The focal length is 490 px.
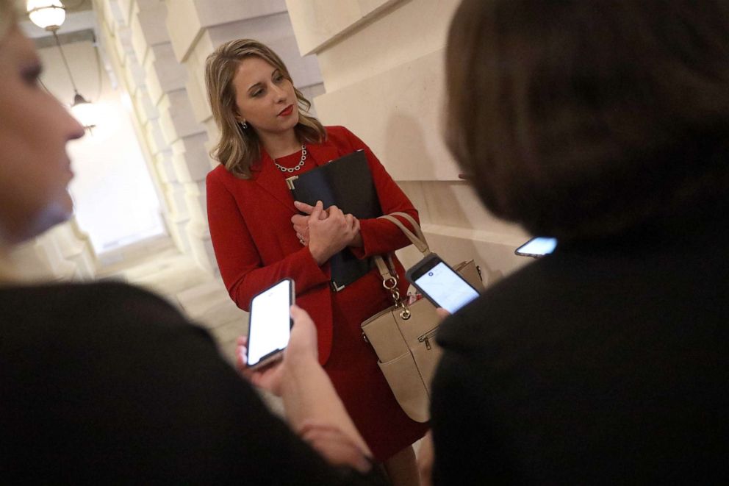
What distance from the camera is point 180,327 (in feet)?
1.42

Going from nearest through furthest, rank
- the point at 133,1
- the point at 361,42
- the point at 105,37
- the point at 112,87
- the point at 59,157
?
1. the point at 59,157
2. the point at 361,42
3. the point at 133,1
4. the point at 105,37
5. the point at 112,87

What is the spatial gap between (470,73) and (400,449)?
3.83 ft

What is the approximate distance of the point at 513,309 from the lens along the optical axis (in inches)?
20.0

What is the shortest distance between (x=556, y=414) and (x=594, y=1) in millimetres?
419

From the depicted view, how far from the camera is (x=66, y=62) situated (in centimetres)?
907

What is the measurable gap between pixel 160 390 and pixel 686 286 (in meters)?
0.49

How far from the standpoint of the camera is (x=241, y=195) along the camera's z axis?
53.2 inches

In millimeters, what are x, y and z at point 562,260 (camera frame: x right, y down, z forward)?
(216, 19, 531)

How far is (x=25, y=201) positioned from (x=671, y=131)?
62 cm

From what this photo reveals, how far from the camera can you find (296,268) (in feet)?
4.25

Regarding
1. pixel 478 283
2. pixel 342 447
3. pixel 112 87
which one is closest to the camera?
pixel 342 447

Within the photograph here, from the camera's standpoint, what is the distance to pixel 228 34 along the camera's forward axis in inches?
110

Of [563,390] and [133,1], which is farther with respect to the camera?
[133,1]

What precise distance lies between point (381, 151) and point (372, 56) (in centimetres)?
35

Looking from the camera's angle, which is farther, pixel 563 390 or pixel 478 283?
pixel 478 283

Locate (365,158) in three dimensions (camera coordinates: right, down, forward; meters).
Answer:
(0.00, -0.24, 1.39)

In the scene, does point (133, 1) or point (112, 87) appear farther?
point (112, 87)

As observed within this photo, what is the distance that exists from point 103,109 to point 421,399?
35.2 ft

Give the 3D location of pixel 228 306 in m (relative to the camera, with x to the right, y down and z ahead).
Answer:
(-1.19, 0.56, 4.27)

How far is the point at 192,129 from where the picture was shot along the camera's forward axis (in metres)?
4.61

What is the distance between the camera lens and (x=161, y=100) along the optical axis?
488cm

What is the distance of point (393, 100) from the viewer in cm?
172
